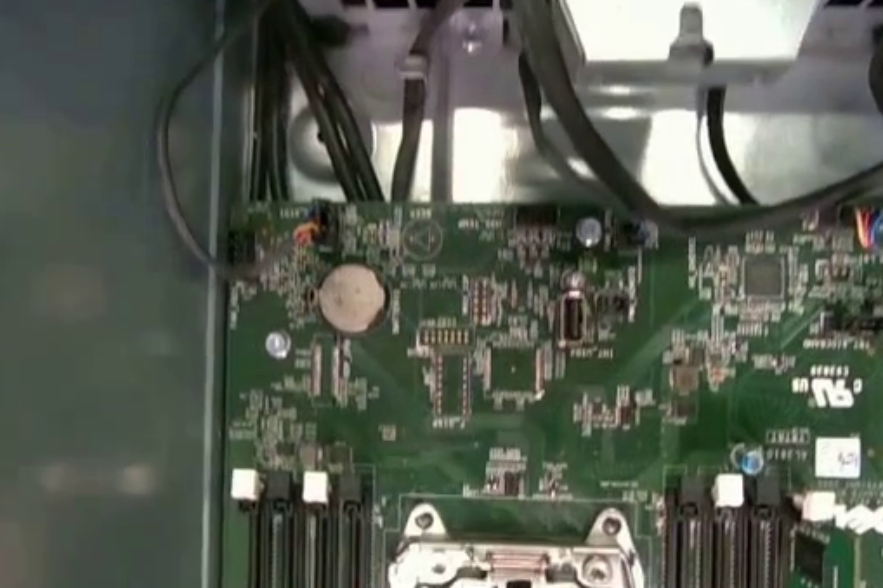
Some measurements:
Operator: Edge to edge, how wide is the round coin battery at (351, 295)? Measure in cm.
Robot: Roughly 2.1 centimeters
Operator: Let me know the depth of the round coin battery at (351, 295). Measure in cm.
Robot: Roughly 20.5 centimeters
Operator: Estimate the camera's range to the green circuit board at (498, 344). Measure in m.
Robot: Roughly 0.208 meters
